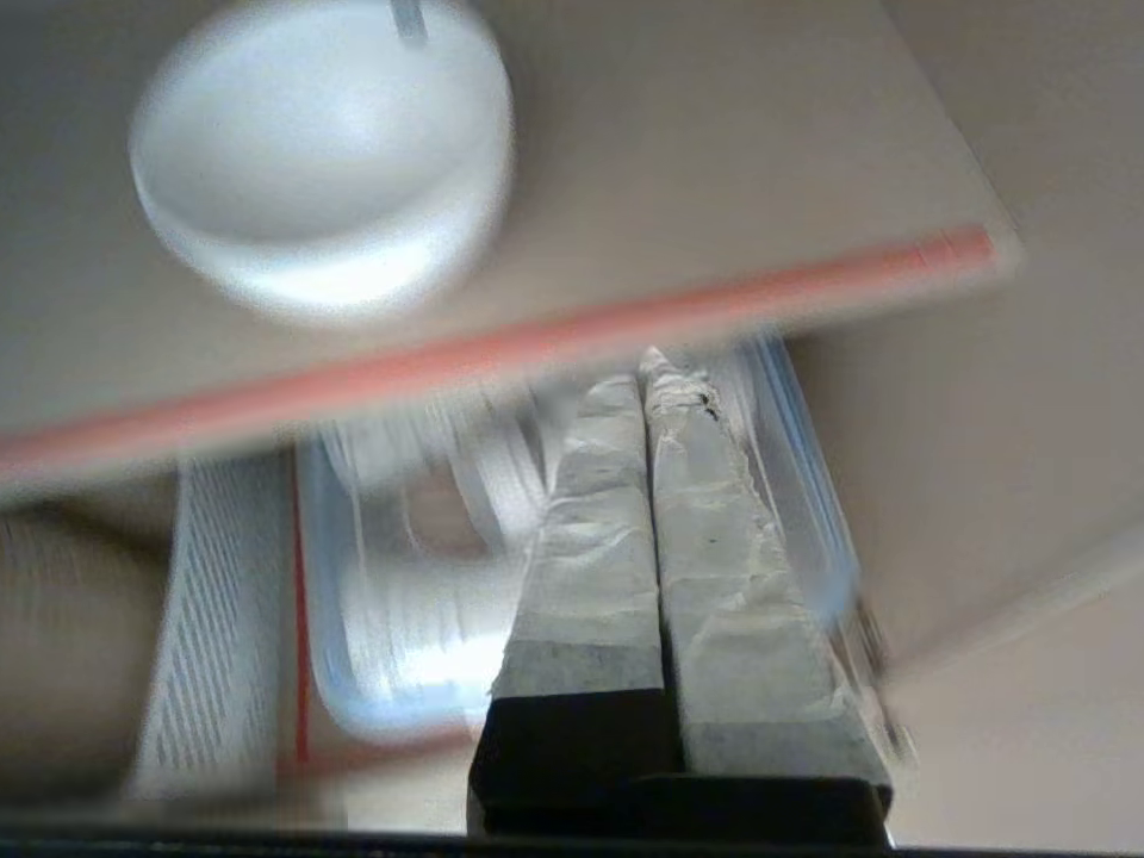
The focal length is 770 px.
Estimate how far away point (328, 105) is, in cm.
29.0
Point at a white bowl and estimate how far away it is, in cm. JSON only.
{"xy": [324, 126], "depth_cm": 29.3}
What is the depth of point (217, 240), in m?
0.24
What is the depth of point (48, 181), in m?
0.33
